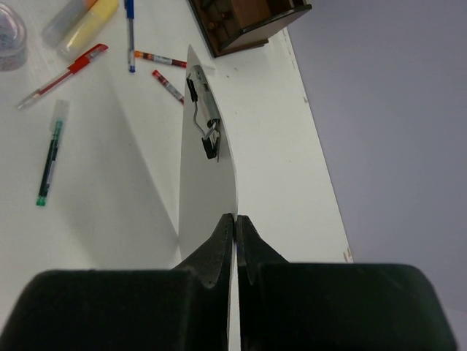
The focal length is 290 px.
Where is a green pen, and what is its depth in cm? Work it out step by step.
Position in the image: (62, 106)
Edge pixels: (37, 205), (63, 100)
Apparent size = √((63 − 37)² + (205 − 100)²) = 108 px
Actual size ≈ 14.2 cm
Distance from the camera = focal length × actual size / apparent size = 290 × 14.2 / 108 = 38.1 cm
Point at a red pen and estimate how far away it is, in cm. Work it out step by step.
Position in the image: (95, 53)
Edge pixels: (19, 109), (104, 45)
Apparent size = √((104 − 19)² + (109 − 45)²) = 106 px
Actual size ≈ 14.5 cm
Distance from the camera = focal length × actual size / apparent size = 290 × 14.5 / 106 = 39.7 cm
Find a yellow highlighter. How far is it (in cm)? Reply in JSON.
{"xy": [91, 23], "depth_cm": 39.5}
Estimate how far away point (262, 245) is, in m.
0.10
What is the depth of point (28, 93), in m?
0.36
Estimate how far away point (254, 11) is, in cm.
47.7
